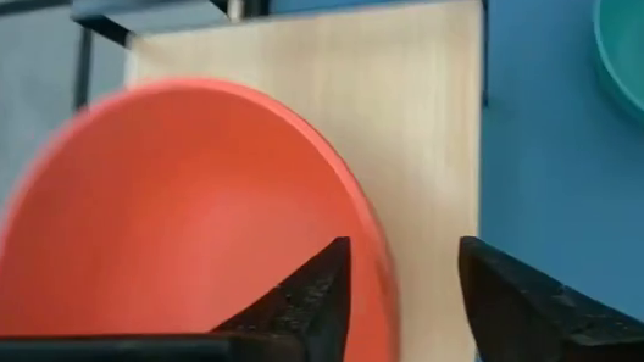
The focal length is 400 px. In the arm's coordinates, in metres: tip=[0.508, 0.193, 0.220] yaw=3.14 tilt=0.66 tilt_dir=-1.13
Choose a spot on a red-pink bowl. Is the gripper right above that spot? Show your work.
Red-pink bowl: pixel (171, 218)
Where the gripper would land: (435, 262)
Offset right in the image ≈ -0.104 m
Offset up in the image ≈ 0.019 m
Image right, in the arm's axes = (cos(yaw), sin(yaw)) = (cos(3.14), sin(3.14)) = (-1.000, 0.002)
Image up, in the arm's axes = (-sin(yaw), cos(yaw)) = (-0.002, -1.000)
Move = offset right × image right + offset up × image up = -0.104 × (-1.000, 0.002) + 0.019 × (-0.002, -1.000) = (0.104, -0.019) m
Goal = tip + move = (0.508, 0.193) + (0.104, -0.019) = (0.612, 0.174) m
Distance to move = √(0.104² + (-0.019)²) = 0.106 m
Lined up (within 0.02 m)? 0.106 ≥ 0.02, so no
